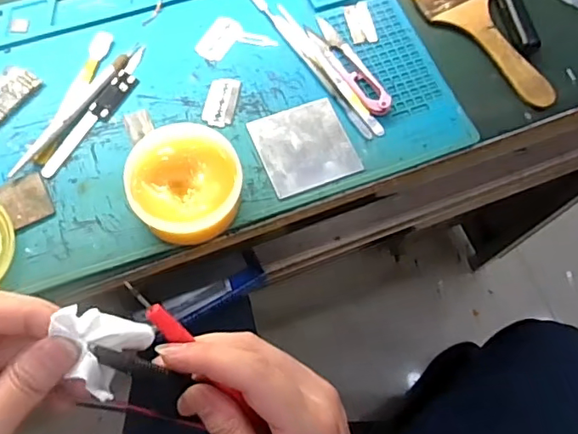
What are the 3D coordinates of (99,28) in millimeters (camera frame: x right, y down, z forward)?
(-154, -153, 433)

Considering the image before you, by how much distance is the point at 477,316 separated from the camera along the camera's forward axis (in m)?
1.157

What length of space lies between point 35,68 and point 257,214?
0.695 ft

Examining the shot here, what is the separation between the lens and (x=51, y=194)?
0.377 metres

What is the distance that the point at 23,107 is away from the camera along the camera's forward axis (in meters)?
0.401

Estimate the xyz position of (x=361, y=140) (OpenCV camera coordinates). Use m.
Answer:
(0.054, -0.057, 0.407)

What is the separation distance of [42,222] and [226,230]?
128 millimetres

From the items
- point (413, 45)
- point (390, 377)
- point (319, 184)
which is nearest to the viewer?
point (319, 184)

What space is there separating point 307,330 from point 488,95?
0.772 meters

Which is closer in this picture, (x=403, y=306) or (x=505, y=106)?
(x=505, y=106)

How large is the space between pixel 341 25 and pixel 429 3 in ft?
0.252

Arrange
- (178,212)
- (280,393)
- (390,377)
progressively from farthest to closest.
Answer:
(390,377), (178,212), (280,393)

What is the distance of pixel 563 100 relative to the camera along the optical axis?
0.431m

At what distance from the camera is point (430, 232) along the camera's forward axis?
119.2 cm

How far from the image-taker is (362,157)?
0.401 m

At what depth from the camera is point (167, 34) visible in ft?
1.430

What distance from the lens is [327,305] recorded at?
111.1 centimetres

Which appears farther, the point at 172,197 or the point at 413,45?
the point at 413,45

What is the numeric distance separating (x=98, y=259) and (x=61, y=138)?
0.327 ft

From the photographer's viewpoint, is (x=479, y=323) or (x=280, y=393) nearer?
(x=280, y=393)

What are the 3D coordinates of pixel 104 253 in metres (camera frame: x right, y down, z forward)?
(-0.126, 0.025, 0.364)

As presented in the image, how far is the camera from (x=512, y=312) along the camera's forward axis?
1.243 metres

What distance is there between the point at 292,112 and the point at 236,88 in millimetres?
48
